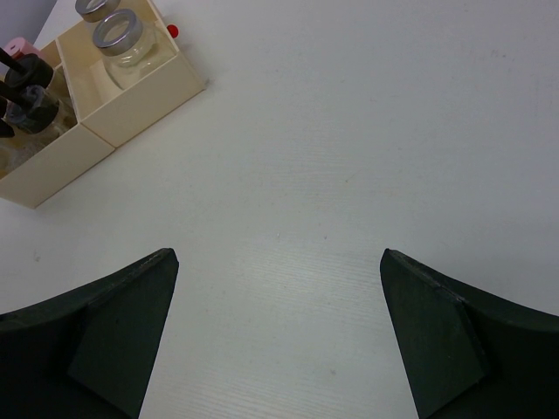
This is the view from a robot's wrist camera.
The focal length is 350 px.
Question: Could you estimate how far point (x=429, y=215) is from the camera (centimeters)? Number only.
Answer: 34.0

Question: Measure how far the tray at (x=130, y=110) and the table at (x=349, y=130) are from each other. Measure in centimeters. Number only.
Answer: 30.2

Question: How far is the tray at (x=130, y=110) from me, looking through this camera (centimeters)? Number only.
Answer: 47.7

